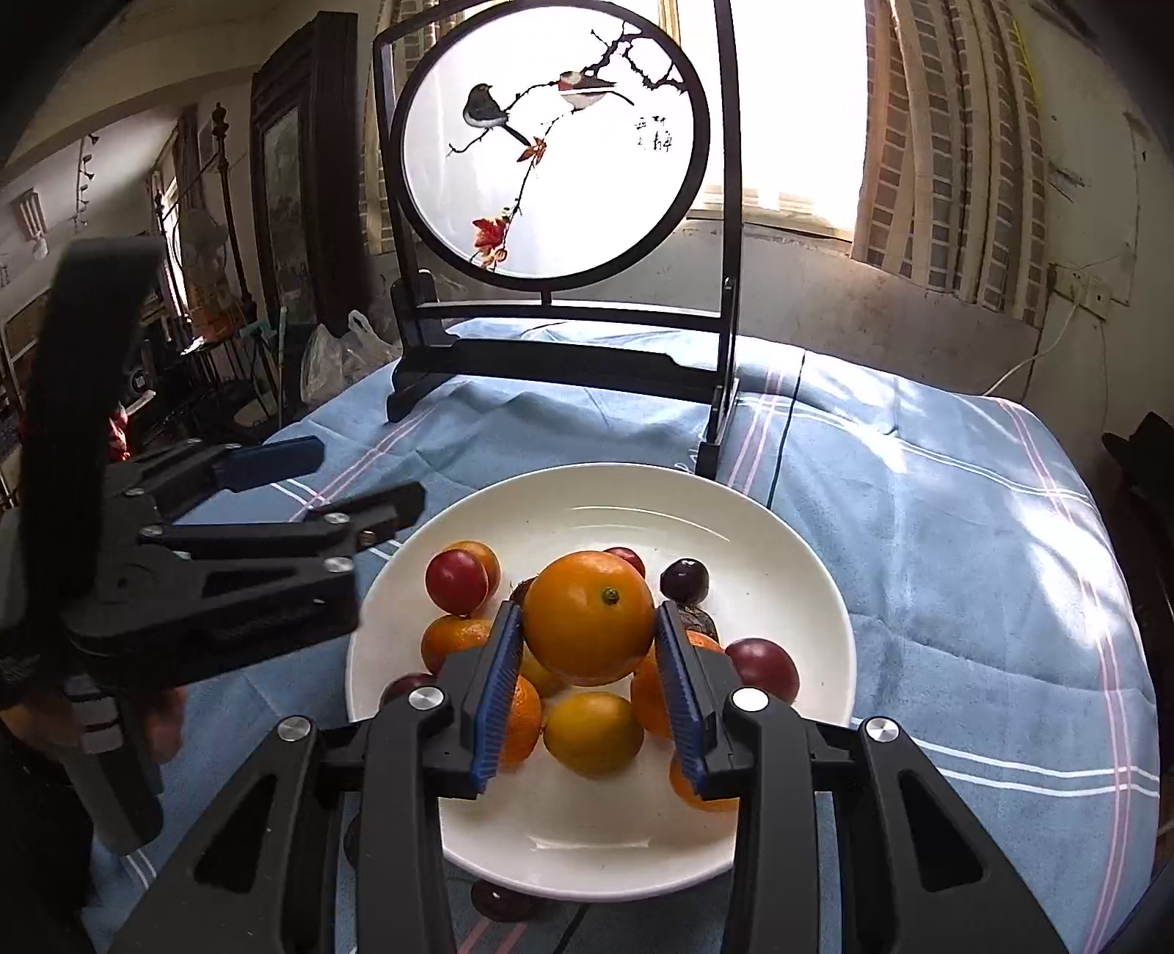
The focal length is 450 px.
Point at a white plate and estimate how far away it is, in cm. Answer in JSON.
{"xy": [552, 833], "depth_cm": 15.3}
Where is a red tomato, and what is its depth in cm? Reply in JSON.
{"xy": [454, 577], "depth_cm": 20.4}
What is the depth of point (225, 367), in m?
2.177
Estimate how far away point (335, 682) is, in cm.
21.3
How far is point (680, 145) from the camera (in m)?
0.269
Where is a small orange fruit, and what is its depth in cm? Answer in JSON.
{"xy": [588, 617], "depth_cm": 10.6}
